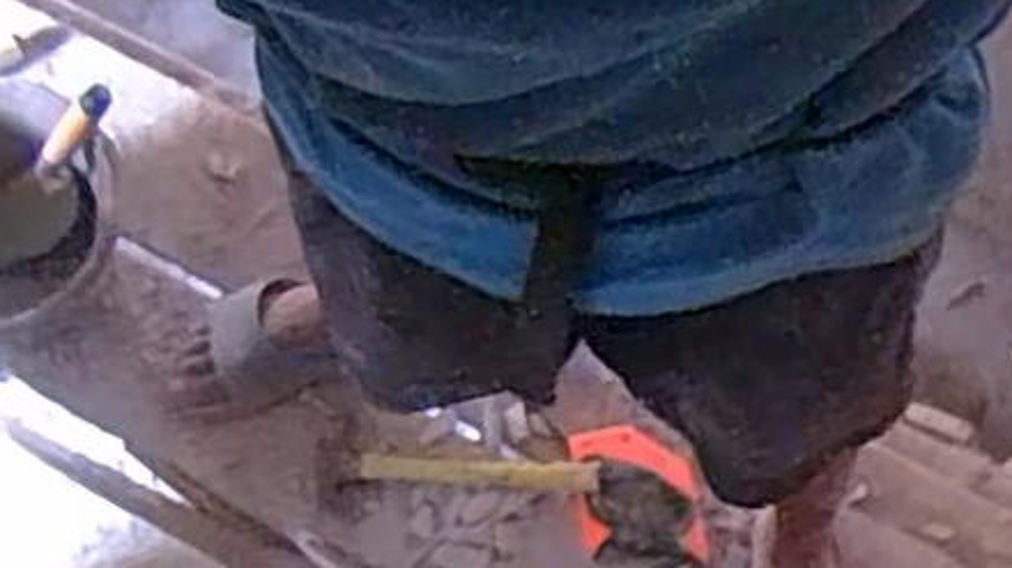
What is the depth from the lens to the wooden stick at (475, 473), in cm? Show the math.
Edge pixels: (351, 467), (599, 478)
Actual span parallel to the image plane ≈ 24.2 cm
Apparent span = √((599 - 351)² + (478 - 467)²) = 248 px
Focal length ≈ 1450 px
Distance = focal length · actual span / apparent span = 1450 · 24.2 / 248 = 141.5 cm
